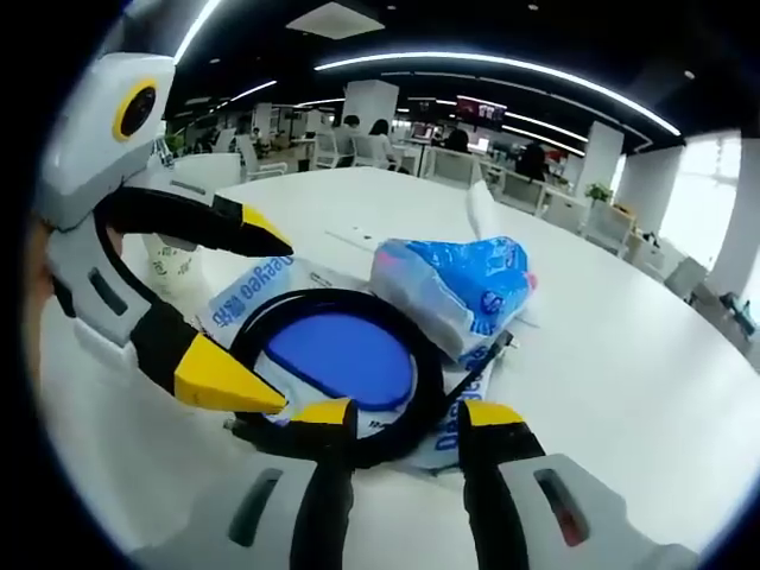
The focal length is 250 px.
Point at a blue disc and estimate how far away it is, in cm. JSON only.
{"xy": [333, 356], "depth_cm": 15.3}
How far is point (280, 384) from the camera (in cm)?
13.2
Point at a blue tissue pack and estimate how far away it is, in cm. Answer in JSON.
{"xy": [457, 283], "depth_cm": 16.1}
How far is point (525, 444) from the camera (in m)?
0.064
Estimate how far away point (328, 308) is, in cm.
18.1
